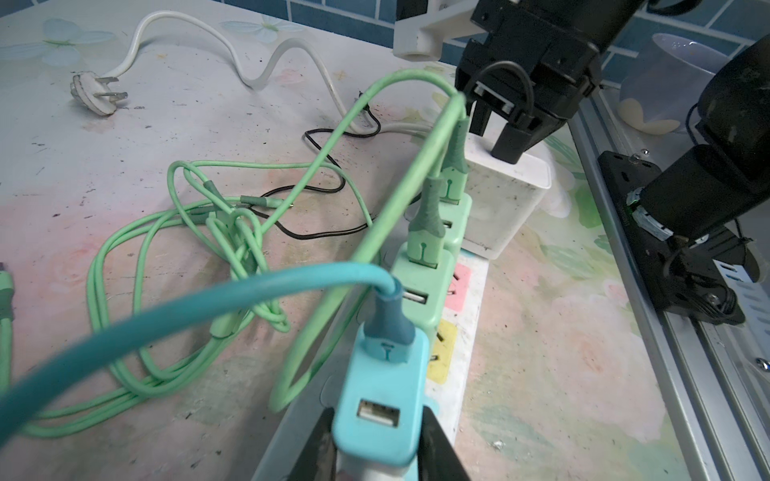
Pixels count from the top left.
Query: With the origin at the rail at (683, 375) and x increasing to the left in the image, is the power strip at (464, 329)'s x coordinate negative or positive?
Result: Positive.
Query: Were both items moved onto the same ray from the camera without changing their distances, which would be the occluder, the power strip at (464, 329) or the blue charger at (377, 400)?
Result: The blue charger.
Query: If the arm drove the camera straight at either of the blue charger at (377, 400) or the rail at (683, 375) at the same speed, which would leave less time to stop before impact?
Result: The blue charger.
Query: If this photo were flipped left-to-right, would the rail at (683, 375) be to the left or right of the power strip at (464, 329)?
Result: Left.
